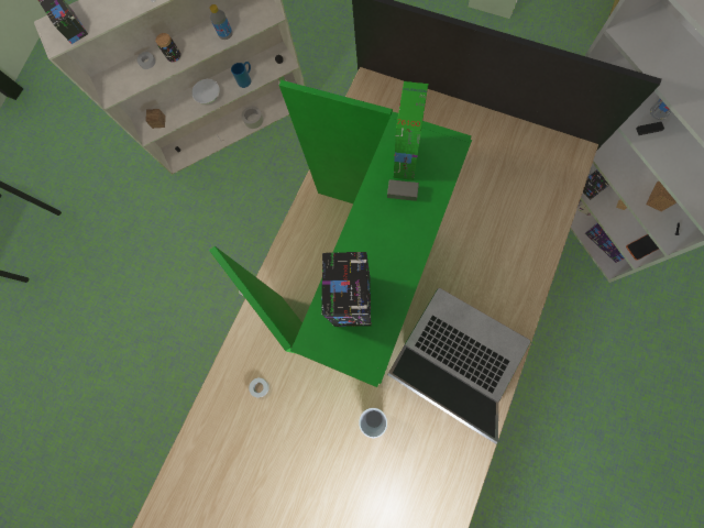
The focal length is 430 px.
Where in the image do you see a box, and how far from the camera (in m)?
[347,288], 0.617 m

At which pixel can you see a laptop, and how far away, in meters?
(460, 361), 1.283 meters

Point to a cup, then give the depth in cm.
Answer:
[373,422], 126.6 cm

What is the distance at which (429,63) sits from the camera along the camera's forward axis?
1415 millimetres

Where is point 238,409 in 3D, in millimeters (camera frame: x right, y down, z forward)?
(-349, 447, 1307)

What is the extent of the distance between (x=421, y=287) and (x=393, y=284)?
0.593m

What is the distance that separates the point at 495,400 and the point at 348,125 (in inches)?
34.63

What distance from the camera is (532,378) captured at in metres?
1.902

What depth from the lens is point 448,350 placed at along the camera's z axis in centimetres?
129.5

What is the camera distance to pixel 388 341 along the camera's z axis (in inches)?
30.01

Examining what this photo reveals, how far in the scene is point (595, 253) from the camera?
6.585 ft

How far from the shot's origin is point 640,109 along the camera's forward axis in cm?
149.0

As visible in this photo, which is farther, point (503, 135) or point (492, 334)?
point (503, 135)

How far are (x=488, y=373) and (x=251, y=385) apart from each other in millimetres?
719

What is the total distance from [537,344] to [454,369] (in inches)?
33.41

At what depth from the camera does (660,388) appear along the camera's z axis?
6.084 feet

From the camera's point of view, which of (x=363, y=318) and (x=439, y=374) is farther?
(x=439, y=374)

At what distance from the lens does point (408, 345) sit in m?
1.306

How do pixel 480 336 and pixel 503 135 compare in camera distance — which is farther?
pixel 503 135

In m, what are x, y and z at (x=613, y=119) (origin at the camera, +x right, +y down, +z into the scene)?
(0.804, -0.445, 1.311)
